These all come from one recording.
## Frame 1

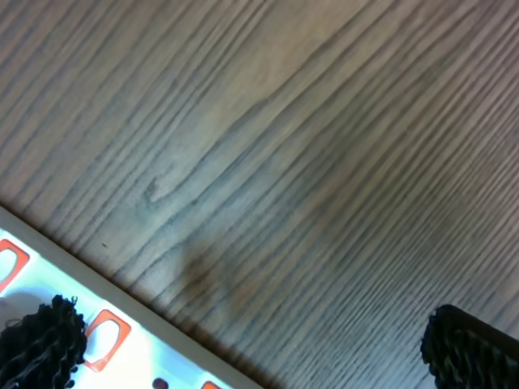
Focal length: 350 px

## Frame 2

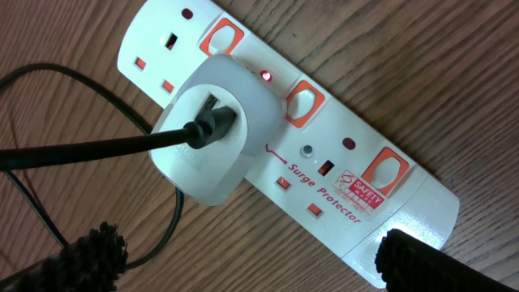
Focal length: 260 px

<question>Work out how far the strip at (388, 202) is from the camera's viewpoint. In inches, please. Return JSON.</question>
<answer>{"value_in": 5.2}</answer>
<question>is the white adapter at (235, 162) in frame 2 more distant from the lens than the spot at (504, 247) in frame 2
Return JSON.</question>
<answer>{"value": false}</answer>
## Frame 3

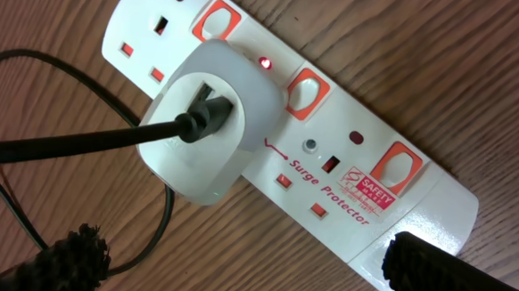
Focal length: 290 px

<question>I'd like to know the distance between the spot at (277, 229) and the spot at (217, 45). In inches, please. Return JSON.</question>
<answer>{"value_in": 4.7}</answer>
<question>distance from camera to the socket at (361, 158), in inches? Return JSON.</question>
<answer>{"value_in": 5.3}</answer>
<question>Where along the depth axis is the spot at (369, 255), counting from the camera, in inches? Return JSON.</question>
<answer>{"value_in": 5.6}</answer>
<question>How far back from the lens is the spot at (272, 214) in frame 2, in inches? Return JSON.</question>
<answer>{"value_in": 7.1}</answer>
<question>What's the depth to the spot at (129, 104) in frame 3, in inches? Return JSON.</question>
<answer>{"value_in": 7.5}</answer>
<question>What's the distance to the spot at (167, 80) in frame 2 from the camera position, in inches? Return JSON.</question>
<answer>{"value_in": 6.0}</answer>
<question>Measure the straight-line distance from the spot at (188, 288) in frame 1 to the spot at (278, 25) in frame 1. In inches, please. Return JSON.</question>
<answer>{"value_in": 5.3}</answer>
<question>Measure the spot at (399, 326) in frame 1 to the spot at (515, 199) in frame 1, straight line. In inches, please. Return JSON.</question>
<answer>{"value_in": 3.2}</answer>
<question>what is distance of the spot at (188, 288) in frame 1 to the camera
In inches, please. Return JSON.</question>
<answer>{"value_in": 6.7}</answer>
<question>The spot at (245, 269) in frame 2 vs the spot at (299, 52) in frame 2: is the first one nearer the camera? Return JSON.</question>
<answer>{"value": false}</answer>
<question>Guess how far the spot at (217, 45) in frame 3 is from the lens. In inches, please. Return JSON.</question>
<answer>{"value_in": 4.4}</answer>
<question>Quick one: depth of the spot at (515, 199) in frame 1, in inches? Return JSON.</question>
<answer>{"value_in": 6.4}</answer>
